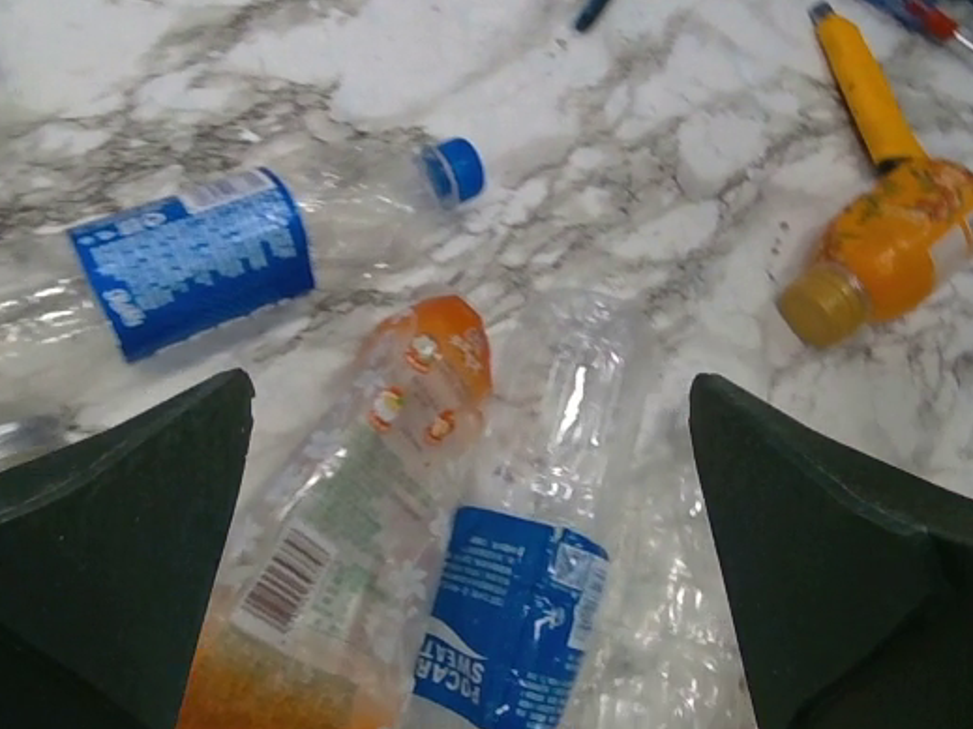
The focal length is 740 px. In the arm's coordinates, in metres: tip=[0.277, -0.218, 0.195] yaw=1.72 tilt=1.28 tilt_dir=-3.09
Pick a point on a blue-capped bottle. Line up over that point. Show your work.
Blue-capped bottle: at (527, 565)
Spot straight below the gripper: (384, 472)
Offset right in the picture ≈ 0.054 m
Offset up in the picture ≈ -0.028 m
Picture right, in the arm's axes = (cos(yaw), sin(yaw)) = (cos(1.72), sin(1.72)) = (-0.149, 0.989)
Picture up, in the arm's axes = (-sin(yaw), cos(yaw)) = (-0.989, -0.149)
Move = offset right × picture right + offset up × picture up = 0.054 × (-0.149, 0.989) + (-0.028) × (-0.989, -0.149) = (0.020, 0.058) m
Goal = tip + move = (0.277, -0.218) + (0.020, 0.058) = (0.297, -0.160) m
Length of the move = √(0.020² + 0.058²) = 0.061 m
Lined up to begin with (within 0.02 m)? 0.061 ≥ 0.02, so no
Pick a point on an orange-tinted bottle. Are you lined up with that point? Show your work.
Orange-tinted bottle: at (906, 233)
Spot straight below the gripper: (384, 472)
Offset right in the picture ≈ 0.261 m
Offset up in the picture ≈ 0.133 m
Picture right, in the arm's axes = (cos(yaw), sin(yaw)) = (cos(1.72), sin(1.72)) = (-0.149, 0.989)
Picture up, in the arm's axes = (-sin(yaw), cos(yaw)) = (-0.989, -0.149)
Move = offset right × picture right + offset up × picture up = 0.261 × (-0.149, 0.989) + 0.133 × (-0.989, -0.149) = (-0.170, 0.238) m
Goal = tip + move = (0.277, -0.218) + (-0.170, 0.238) = (0.107, 0.020) m
Length of the move = √((-0.170)² + 0.238²) = 0.292 m
Lined up (within 0.02 m)? 0.292 ≥ 0.02, so no
